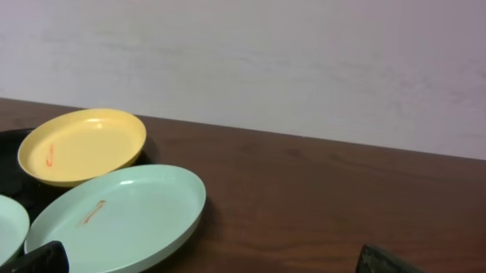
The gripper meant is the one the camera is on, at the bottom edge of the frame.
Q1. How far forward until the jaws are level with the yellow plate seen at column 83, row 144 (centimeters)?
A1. 35.0

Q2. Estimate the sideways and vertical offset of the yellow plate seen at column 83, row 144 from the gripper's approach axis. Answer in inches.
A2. left by 7.7, then down by 3.6

